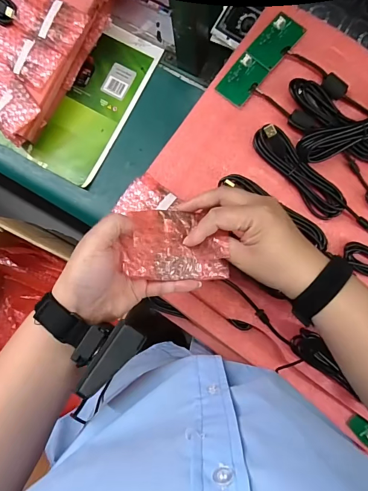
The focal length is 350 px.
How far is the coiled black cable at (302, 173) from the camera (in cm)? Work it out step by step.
Opposite edges: (257, 130), (339, 214)
Real size ≈ 15.1 cm
Size in pixels = √((339 - 257)² + (214 - 130)²) = 117 px
Depth = focal length × real size / size in pixels = 350 × 15.1 / 117 = 45.2 cm
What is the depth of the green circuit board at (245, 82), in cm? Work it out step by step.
Opposite edges: (258, 61), (227, 99)
Real size ≈ 6.6 cm
Size in pixels = √((258 - 227)² + (99 - 61)²) = 49 px
Depth = focal length × real size / size in pixels = 350 × 6.6 / 49 = 47.1 cm
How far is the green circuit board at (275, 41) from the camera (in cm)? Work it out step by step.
Opposite edges: (294, 20), (257, 61)
Real size ≈ 7.1 cm
Size in pixels = √((294 - 257)² + (61 - 20)²) = 55 px
Depth = focal length × real size / size in pixels = 350 × 7.1 / 55 = 45.2 cm
